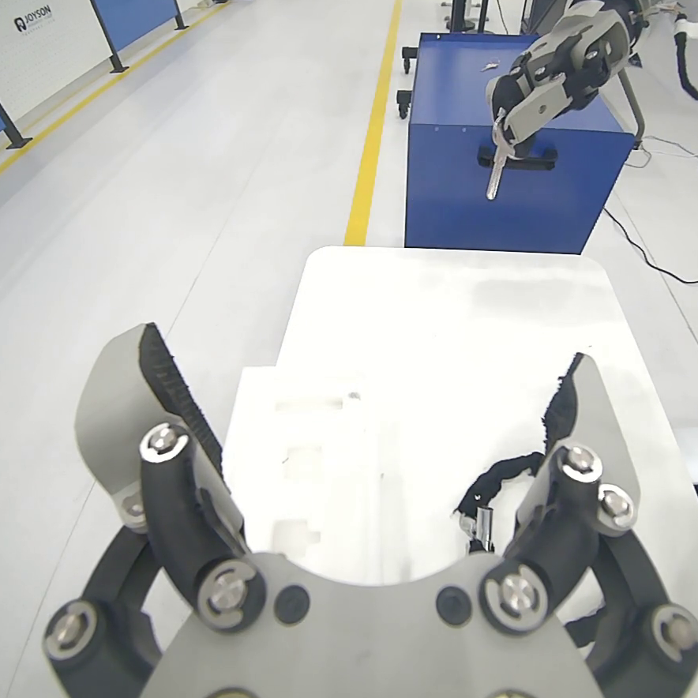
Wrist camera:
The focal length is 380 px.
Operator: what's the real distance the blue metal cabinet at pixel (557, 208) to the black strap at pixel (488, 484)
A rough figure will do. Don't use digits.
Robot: Fifty-eight centimetres
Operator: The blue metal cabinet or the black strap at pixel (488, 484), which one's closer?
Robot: The black strap
